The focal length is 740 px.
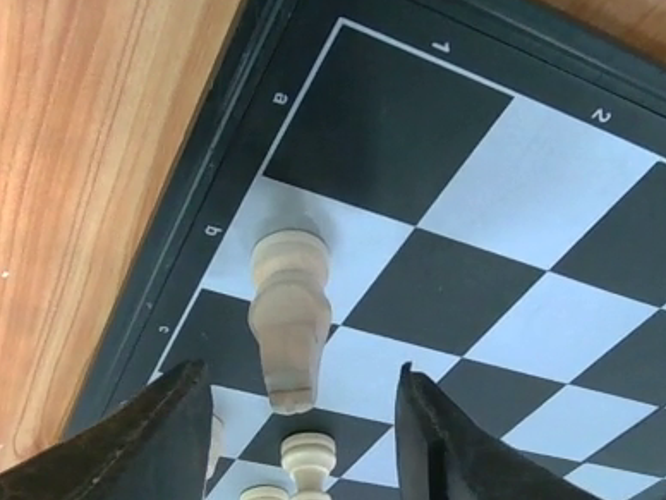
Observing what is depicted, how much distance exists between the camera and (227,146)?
5.42 inches

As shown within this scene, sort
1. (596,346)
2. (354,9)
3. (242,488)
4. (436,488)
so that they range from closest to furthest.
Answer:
(436,488) < (354,9) < (596,346) < (242,488)

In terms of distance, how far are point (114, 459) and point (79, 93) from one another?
0.09 m

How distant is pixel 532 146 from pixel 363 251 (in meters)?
0.04

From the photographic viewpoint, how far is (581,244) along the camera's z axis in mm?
164

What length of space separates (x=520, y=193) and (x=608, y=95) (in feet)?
0.09

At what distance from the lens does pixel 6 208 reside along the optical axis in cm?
17.3

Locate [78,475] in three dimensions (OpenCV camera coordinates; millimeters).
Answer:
(-31, 27, 87)

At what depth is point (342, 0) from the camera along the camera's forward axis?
120mm

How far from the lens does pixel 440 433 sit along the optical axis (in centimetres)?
10.0

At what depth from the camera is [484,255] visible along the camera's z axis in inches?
6.46

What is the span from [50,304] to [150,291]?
1.99 inches

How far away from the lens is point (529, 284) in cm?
17.2

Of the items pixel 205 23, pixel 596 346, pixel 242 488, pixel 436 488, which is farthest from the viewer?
pixel 242 488

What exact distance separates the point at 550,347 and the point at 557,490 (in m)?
0.11

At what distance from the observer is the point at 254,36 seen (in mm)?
122

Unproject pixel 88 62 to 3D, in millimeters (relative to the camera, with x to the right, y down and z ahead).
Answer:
(-48, -37, 147)

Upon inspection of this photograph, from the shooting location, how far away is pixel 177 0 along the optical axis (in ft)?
0.46

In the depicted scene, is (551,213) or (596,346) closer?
(551,213)

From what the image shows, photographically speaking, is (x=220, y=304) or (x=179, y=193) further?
(x=220, y=304)

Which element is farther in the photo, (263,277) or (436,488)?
(263,277)

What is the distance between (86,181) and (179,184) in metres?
0.04

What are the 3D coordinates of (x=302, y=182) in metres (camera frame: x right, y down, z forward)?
(-0.006, -0.013, 0.146)
